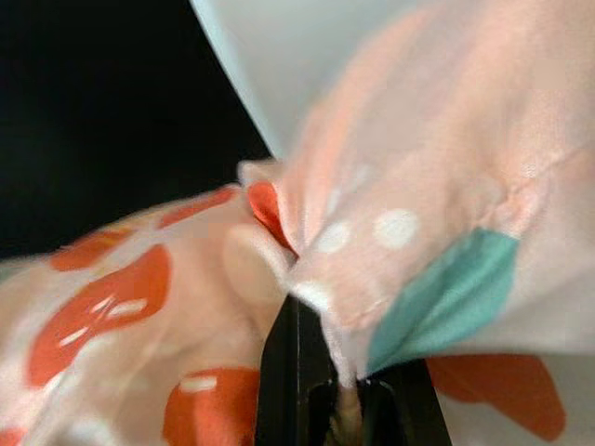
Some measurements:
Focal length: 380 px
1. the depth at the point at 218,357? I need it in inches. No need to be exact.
The camera is 3 inches from the point at 218,357.
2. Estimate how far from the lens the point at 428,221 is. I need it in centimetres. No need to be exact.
Around 6 centimetres.
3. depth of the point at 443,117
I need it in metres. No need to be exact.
0.07 metres.
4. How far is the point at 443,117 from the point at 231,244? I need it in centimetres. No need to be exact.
It comes to 7 centimetres.
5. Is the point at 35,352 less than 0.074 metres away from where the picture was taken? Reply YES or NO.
NO
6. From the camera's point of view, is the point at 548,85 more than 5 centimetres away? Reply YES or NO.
YES
